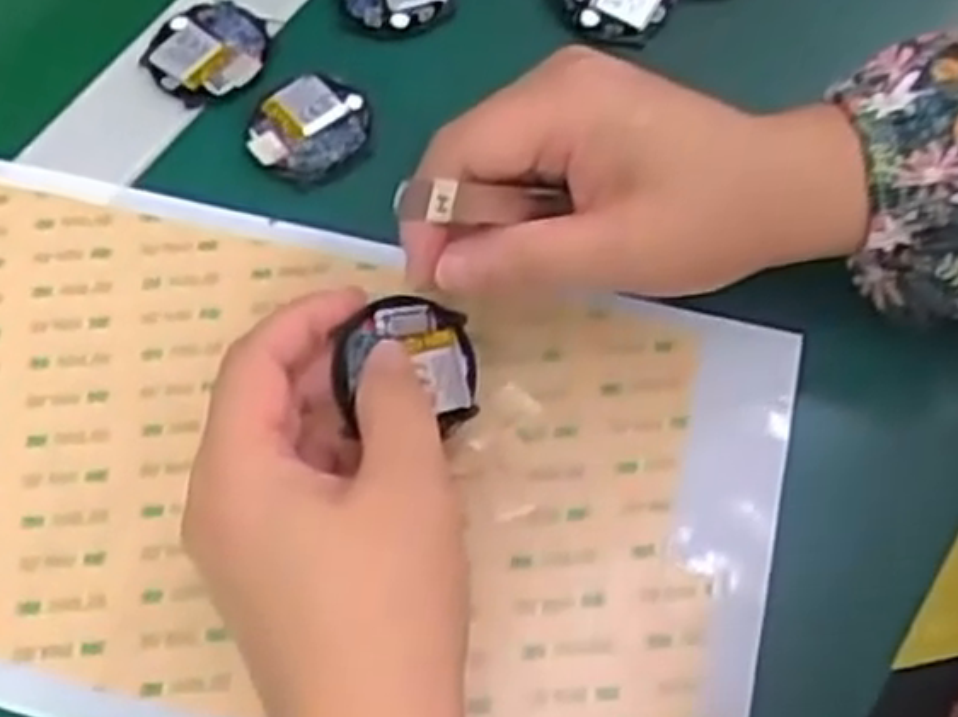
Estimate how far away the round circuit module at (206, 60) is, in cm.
45.8
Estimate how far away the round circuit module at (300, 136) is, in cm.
43.9
